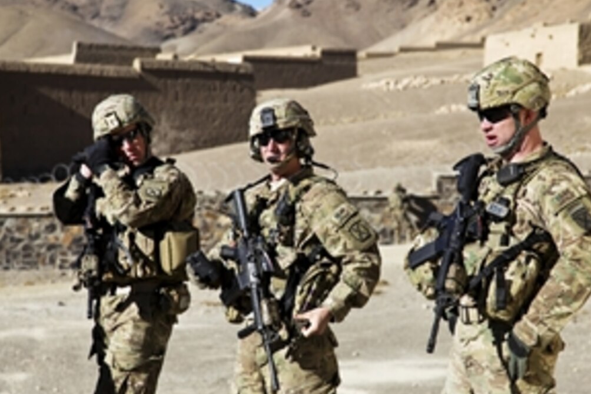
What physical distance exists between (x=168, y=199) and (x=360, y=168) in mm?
34655

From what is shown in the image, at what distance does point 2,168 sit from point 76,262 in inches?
1358

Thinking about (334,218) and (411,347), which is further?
(411,347)

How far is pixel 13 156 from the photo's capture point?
4599 centimetres

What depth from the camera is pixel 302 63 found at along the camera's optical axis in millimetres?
79762

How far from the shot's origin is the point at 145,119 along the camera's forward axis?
9971mm

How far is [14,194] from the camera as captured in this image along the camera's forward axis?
4086cm

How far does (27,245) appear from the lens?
28.0m

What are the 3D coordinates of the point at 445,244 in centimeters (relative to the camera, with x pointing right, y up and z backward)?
(49, -15, -760)

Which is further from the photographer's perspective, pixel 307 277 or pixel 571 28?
pixel 571 28

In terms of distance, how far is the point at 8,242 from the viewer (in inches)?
1098

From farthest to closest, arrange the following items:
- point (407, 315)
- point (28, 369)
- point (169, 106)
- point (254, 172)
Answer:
1. point (169, 106)
2. point (254, 172)
3. point (407, 315)
4. point (28, 369)

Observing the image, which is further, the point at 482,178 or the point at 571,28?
the point at 571,28

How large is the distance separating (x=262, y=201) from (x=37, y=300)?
54.2ft

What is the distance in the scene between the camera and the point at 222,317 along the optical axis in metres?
22.7

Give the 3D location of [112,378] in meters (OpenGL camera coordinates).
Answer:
(-0.76, -0.75, -9.70)

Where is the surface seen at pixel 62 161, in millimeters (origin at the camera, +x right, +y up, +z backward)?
(-4757, 734, -47952)

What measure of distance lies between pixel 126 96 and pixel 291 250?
6.45 ft

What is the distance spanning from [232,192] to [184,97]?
45637mm

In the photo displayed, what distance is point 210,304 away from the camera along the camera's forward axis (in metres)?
23.9

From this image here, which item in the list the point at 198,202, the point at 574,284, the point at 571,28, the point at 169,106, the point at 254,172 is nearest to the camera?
the point at 574,284

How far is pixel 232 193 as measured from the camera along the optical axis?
854cm

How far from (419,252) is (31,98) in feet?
130
